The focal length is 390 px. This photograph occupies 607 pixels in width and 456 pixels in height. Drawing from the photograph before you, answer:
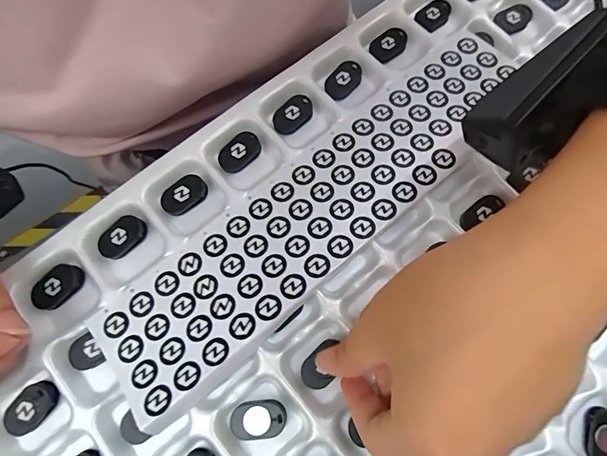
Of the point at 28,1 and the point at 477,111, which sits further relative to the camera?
the point at 28,1

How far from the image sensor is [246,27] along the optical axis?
0.225 meters

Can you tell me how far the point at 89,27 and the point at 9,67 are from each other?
54 mm

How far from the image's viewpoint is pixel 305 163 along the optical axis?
23.9 cm

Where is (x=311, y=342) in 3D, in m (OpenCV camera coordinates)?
(0.005, 0.066, 0.224)

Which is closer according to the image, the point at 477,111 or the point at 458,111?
the point at 477,111

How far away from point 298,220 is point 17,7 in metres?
0.183

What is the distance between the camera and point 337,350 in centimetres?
19.3

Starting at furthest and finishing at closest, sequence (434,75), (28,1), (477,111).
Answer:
(434,75) > (28,1) > (477,111)

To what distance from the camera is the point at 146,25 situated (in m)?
0.213

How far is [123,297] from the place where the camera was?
214 millimetres

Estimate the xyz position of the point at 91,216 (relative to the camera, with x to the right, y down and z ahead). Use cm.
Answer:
(-12.3, -0.7, 22.7)

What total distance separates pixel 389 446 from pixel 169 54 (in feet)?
0.735

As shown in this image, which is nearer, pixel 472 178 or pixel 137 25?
pixel 137 25

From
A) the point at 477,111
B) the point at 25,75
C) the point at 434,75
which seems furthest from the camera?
the point at 434,75

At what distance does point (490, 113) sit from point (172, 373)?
18.6cm

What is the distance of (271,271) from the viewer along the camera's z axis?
0.211m

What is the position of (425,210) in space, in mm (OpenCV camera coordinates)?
(75, -11, 242)

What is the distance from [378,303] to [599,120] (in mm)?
100

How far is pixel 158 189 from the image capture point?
9.42 inches

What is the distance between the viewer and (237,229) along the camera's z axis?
0.225 metres

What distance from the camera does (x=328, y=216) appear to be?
0.222m

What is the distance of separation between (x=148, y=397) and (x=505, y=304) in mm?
159
